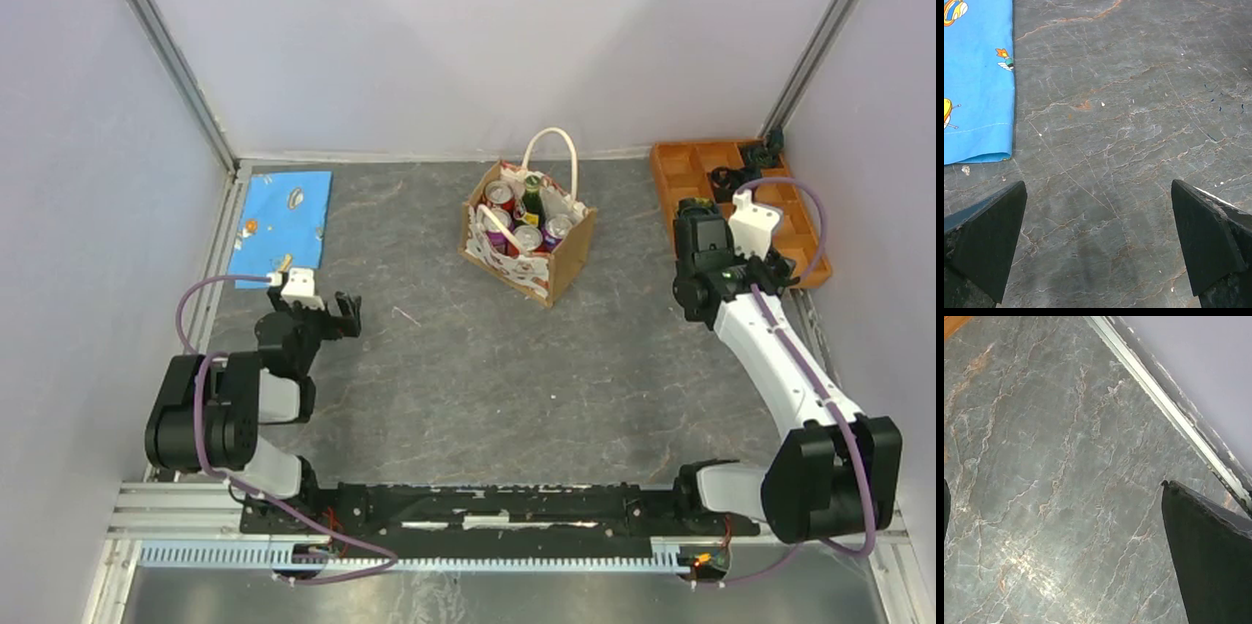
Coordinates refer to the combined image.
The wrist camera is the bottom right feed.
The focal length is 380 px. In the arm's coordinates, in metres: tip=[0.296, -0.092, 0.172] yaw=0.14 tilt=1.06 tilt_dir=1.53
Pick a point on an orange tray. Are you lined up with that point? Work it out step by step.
Orange tray: pixel (958, 317)
Where the gripper would land if lowered straight down: (993, 499)
Offset right in the image ≈ -0.033 m
Offset up in the image ≈ 0.137 m
Image right, in the arm's axes = (cos(yaw), sin(yaw)) = (cos(0.14), sin(0.14)) = (0.990, 0.140)
Image up, in the arm's axes = (-sin(yaw), cos(yaw)) = (-0.140, 0.990)
Move = offset right × image right + offset up × image up = -0.033 × (0.990, 0.140) + 0.137 × (-0.140, 0.990) = (-0.052, 0.131) m
Target = tip + move = (0.296, -0.092) + (-0.052, 0.131) = (0.244, 0.039) m
Distance to move = √((-0.052)² + 0.131²) = 0.141 m
Lined up (within 0.02 m)? 0.141 ≥ 0.02, so no
